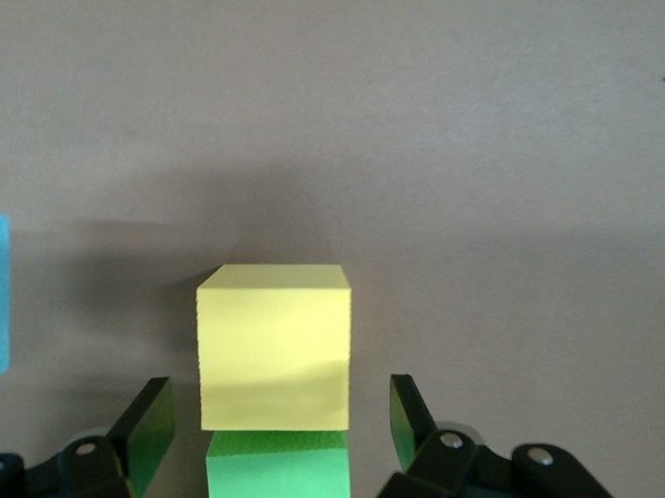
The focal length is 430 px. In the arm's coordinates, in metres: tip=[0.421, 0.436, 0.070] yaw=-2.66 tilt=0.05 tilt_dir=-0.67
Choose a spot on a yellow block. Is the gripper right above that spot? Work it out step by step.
Yellow block: pixel (274, 342)
Spot straight below the gripper: (283, 374)
Gap right in the picture ≈ -0.004 m
Gap up in the picture ≈ 0.014 m
Picture right, in the arm's axes = (cos(yaw), sin(yaw)) = (cos(-2.66), sin(-2.66)) = (-0.886, -0.463)
Picture up, in the arm's axes = (-sin(yaw), cos(yaw)) = (0.463, -0.886)
Move = gap right × picture right + gap up × picture up = -0.004 × (-0.886, -0.463) + 0.014 × (0.463, -0.886) = (0.010, -0.011) m
Goal = tip + move = (0.421, 0.436) + (0.010, -0.011) = (0.431, 0.425) m
Length of the move = √(0.010² + (-0.011)²) = 0.015 m
Lined up (within 0.02 m)? 0.015 < 0.02, so yes
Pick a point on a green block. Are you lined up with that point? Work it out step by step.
Green block: pixel (281, 465)
Spot straight below the gripper: (283, 374)
Gap right in the picture ≈ -0.003 m
Gap up in the picture ≈ -0.042 m
Picture right, in the arm's axes = (cos(yaw), sin(yaw)) = (cos(-2.66), sin(-2.66)) = (-0.886, -0.463)
Picture up, in the arm's axes = (-sin(yaw), cos(yaw)) = (0.463, -0.886)
Move = gap right × picture right + gap up × picture up = -0.003 × (-0.886, -0.463) + (-0.042) × (0.463, -0.886) = (-0.017, 0.039) m
Goal = tip + move = (0.421, 0.436) + (-0.017, 0.039) = (0.404, 0.475) m
Length of the move = √((-0.017)² + 0.039²) = 0.043 m
Lined up (within 0.02 m)? 0.043 ≥ 0.02, so no
